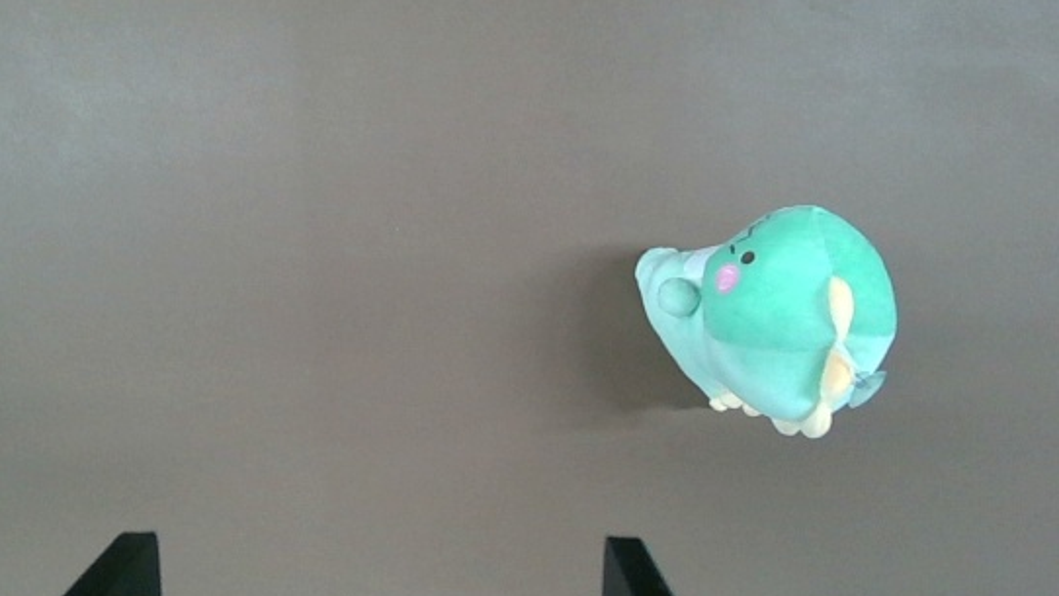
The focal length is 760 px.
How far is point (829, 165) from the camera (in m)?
0.572
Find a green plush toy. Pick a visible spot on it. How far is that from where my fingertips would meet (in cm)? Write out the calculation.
Where the fingertips would meet: pixel (388, 555), depth ≈ 16.4 cm
Green plush toy: pixel (778, 317), depth ≈ 41.2 cm
Forward = object depth - fingertip depth = 41.2 - 16.4 = 24.8 cm
Right of the fingertips ≈ 19.7 cm
Down from the fingertips ≈ -4.0 cm
Distance = √(forward² + right² + down²) = √(24.8² + 19.7² + (-4.0)²) = 31.9 cm
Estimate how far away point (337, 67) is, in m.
0.562
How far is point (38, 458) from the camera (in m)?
0.602
